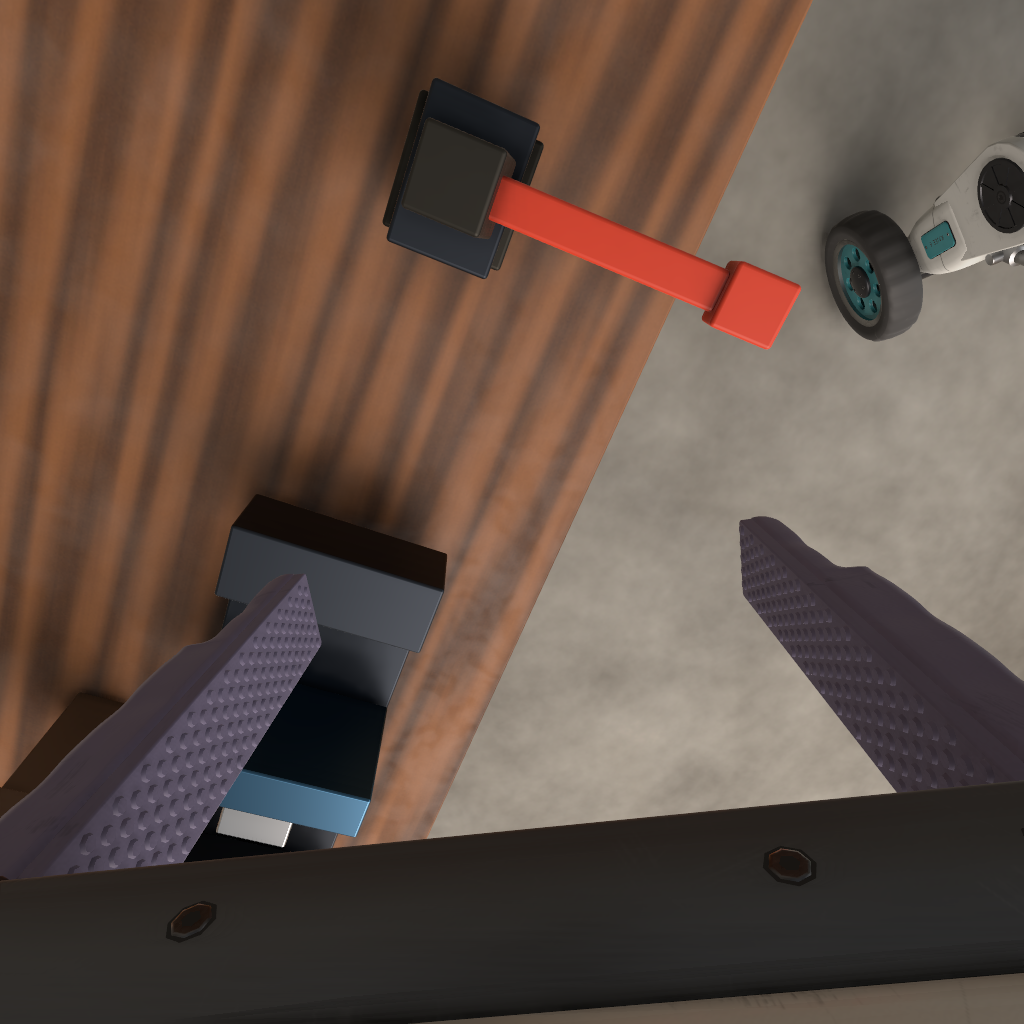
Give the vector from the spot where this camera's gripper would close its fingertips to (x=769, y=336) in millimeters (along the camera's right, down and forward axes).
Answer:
(104, -95, 80)

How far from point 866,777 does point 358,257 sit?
1.836m

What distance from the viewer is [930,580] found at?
1.501 m

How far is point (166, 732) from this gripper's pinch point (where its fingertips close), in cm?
10.6

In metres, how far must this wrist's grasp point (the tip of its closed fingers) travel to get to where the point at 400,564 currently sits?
0.234

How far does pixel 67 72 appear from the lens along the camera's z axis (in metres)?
0.371

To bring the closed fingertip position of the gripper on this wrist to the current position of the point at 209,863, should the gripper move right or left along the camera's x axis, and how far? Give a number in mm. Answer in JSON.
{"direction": "left", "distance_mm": 37}

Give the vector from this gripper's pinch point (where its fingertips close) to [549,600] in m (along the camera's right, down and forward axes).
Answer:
(0.077, 0.168, 1.270)

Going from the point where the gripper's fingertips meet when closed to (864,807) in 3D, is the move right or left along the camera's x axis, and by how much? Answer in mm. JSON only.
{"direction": "right", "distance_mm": 33}

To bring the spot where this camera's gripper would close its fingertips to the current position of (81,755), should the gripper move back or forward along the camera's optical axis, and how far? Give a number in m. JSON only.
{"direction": "back", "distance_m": 0.085}

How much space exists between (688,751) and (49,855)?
173.0cm

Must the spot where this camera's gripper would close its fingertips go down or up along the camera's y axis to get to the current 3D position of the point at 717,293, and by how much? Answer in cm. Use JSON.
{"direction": "up", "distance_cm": 11.3}

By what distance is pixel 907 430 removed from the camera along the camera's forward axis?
1356 mm

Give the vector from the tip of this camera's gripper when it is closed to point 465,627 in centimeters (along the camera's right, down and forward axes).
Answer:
(-3.9, 6.7, 32.0)

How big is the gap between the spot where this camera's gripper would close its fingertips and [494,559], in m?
0.298

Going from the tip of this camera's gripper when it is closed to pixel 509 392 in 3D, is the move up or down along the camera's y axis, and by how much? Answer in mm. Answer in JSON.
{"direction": "up", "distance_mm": 100}

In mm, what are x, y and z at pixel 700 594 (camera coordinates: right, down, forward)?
(407, 178, 1489)

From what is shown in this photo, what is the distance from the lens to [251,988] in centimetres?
6.0

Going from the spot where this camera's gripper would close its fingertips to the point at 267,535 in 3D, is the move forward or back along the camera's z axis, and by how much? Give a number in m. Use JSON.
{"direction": "forward", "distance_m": 0.195}

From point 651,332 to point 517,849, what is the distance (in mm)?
409
